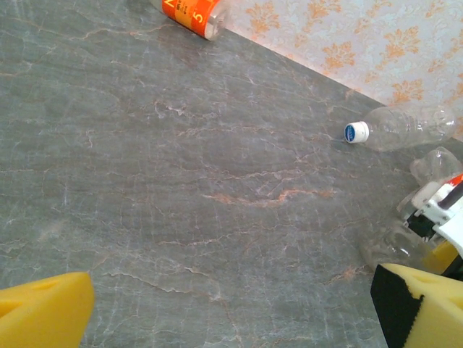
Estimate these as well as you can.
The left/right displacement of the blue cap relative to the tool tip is 0.18m right.
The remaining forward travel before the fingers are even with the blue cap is 0.33m.
